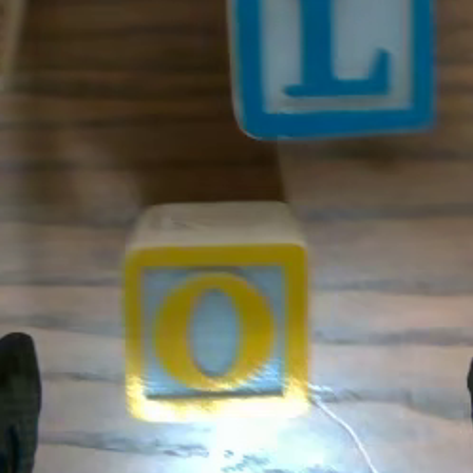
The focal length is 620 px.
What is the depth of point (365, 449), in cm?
13.5
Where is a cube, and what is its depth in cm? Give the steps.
Pixel: (215, 259)
Endpoints: (126, 311), (306, 311)
Size in the image = 306 - 126 = 180 px
Physical size ~ 2.8 cm
Depth = focal length * physical size / size in the image = 620 * 2.8 / 180 = 9.6 cm
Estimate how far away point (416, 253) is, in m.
0.130
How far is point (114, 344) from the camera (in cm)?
12.9
